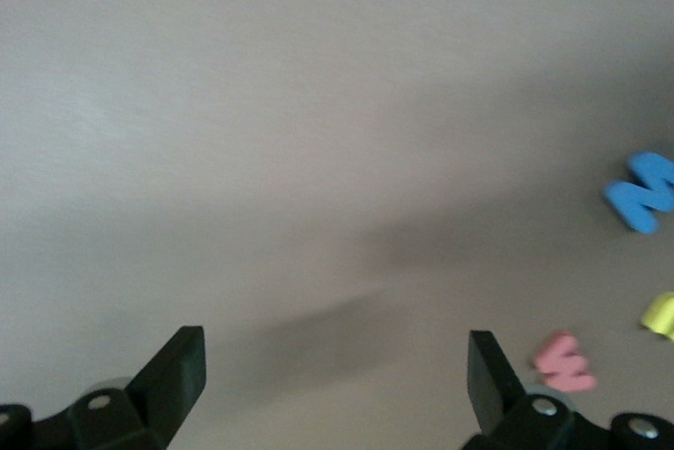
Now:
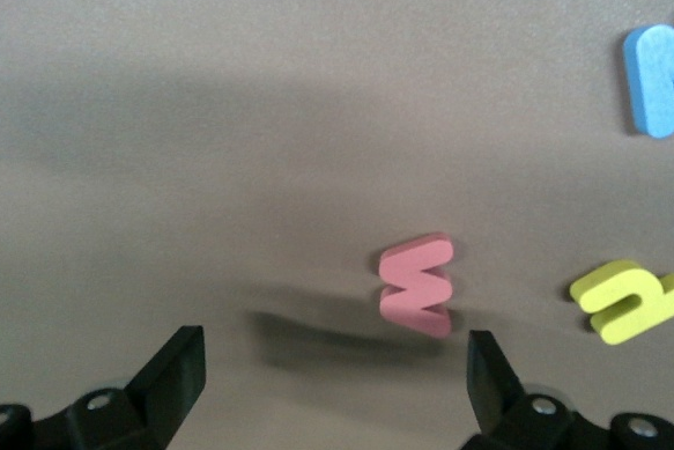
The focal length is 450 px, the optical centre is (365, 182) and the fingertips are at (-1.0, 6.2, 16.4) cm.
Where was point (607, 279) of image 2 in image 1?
[659, 309]
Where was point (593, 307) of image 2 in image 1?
[659, 328]
